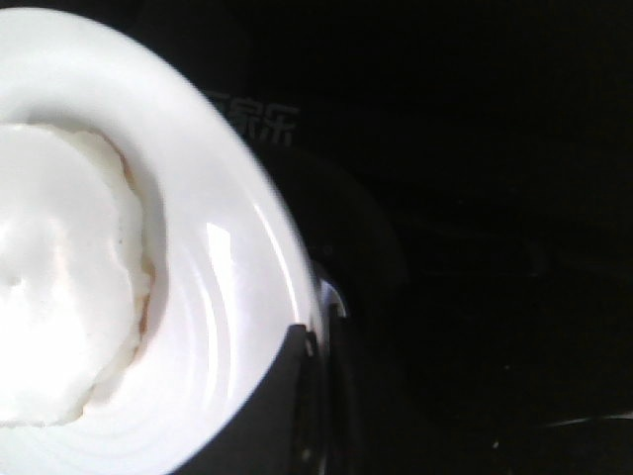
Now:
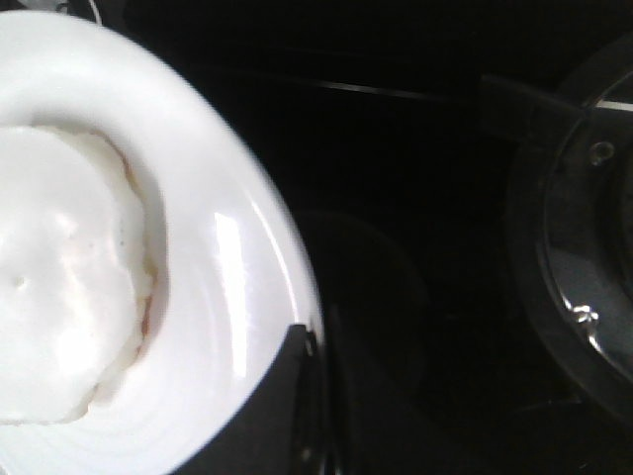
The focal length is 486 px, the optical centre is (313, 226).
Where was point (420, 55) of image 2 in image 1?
out of view
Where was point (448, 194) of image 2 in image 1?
out of view
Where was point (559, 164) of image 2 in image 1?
out of view
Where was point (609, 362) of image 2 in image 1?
out of view
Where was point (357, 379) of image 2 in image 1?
on the gripper
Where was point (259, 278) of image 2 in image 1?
moved
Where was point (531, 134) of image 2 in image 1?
out of view
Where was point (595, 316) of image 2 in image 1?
out of view
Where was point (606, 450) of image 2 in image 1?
out of view
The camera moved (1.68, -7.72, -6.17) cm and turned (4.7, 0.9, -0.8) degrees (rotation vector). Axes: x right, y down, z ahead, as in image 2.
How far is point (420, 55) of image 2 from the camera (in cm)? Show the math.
Same point in image 1: out of view, so can't triangulate
Depth by eye ~ 25.1 cm
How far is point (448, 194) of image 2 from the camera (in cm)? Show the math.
Same point in image 1: out of view, so can't triangulate
Depth by eye ~ 23.6 cm
